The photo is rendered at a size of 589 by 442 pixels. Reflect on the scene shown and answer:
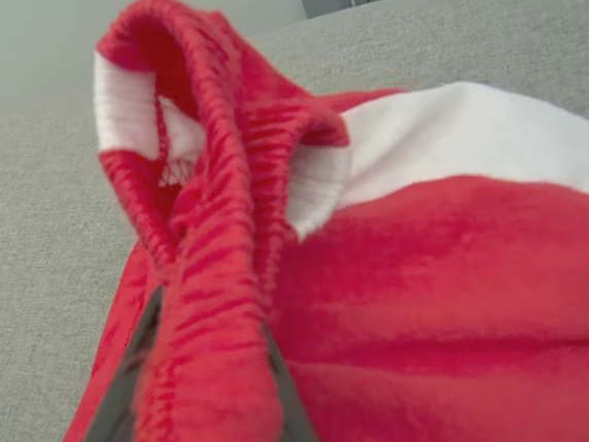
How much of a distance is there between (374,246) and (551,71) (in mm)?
137

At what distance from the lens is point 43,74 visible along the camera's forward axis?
72.1 cm

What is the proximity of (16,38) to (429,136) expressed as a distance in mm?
711

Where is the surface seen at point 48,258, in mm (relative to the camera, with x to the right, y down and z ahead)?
(-127, 19, 248)

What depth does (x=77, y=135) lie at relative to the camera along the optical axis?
0.318 metres

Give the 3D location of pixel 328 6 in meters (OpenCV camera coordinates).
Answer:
(0.035, -0.234, 0.597)

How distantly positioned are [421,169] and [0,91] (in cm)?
81.6

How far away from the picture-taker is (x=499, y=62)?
23.9 cm

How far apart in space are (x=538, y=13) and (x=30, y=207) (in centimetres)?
27.3

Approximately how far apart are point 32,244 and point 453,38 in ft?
0.765

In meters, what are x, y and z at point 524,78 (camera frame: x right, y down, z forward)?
(0.089, -0.056, 0.228)

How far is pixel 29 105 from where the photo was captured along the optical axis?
1.237 ft

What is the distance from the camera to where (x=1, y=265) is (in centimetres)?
25.8

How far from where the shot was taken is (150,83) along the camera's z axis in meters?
0.102

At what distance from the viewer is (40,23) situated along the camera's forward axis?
0.647m

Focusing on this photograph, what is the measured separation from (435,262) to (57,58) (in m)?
0.716

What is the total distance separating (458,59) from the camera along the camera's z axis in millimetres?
248

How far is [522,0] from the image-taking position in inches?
10.47
